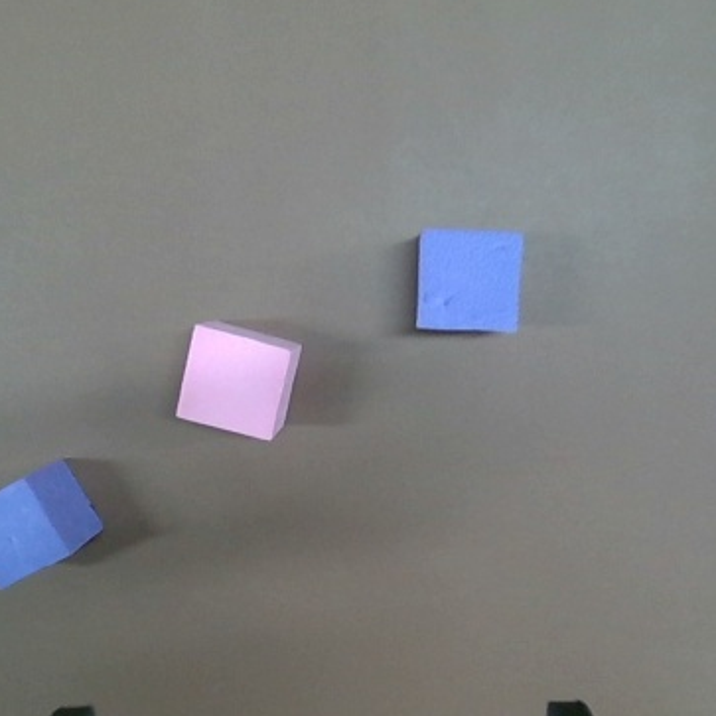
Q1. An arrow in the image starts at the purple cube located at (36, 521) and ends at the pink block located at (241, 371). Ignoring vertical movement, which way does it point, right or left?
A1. Right.

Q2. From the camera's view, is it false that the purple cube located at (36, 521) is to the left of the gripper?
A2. No.

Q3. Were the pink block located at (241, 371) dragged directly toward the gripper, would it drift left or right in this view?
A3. Right.

